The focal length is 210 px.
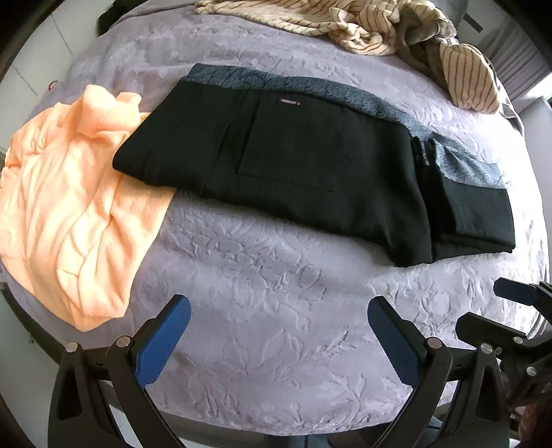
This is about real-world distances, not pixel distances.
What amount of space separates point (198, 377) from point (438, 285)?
0.911 feet

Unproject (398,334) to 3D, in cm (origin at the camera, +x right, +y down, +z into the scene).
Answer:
(5.0, 4.2, 7.2)

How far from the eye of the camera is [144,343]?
6.3cm

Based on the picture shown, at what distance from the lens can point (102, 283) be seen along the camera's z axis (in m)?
0.150

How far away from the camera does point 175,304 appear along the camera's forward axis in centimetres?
9.4

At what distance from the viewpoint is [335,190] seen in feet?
0.628

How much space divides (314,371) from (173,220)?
19.3cm

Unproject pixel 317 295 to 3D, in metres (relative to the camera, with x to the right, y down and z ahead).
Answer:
(0.035, 0.055, 0.183)

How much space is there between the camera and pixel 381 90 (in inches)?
9.66

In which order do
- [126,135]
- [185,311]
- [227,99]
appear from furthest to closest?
[227,99] > [126,135] > [185,311]

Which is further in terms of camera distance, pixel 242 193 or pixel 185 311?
pixel 242 193

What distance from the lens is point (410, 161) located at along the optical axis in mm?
213

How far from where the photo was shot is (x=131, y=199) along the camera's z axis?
6.76 inches

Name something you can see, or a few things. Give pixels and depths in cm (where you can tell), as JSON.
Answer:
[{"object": "lilac bedspread", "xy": [276, 275], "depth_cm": 18.2}, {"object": "peach garment", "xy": [69, 206]}]

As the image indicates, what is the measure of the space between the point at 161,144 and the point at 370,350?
0.936 feet

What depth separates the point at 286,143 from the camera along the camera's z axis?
0.194m

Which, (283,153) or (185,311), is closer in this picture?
(185,311)

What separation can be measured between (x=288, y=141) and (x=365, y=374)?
0.249 metres
